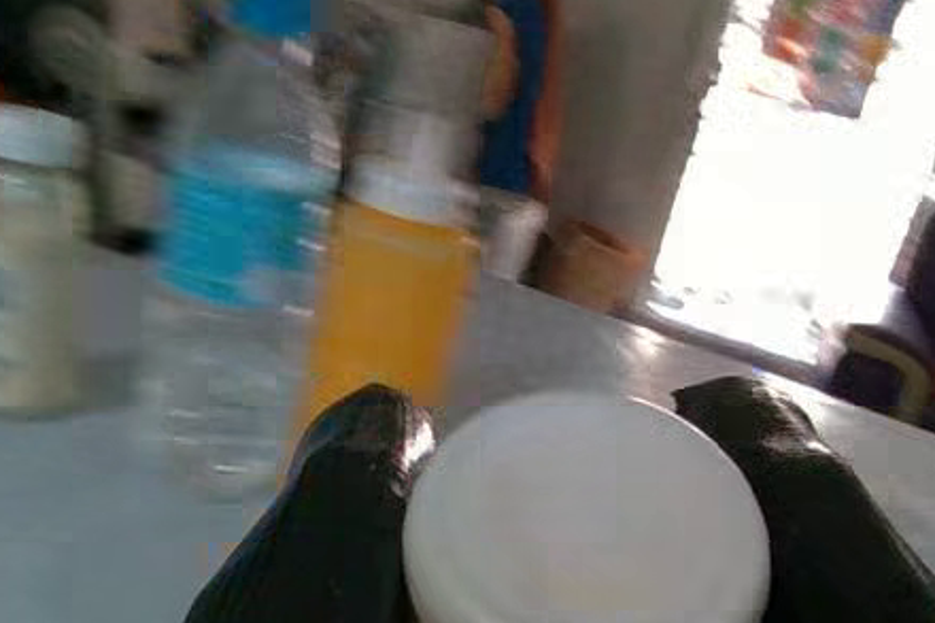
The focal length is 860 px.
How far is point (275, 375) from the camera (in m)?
0.343
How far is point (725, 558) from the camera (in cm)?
6.4
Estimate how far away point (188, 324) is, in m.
0.321
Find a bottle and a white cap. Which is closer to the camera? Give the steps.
Bottle: at (24, 200), depth ≈ 34.4 cm
White cap: at (587, 541), depth ≈ 6.4 cm
Compare the depths: 6.4 < 34.4
Closer to the camera: white cap
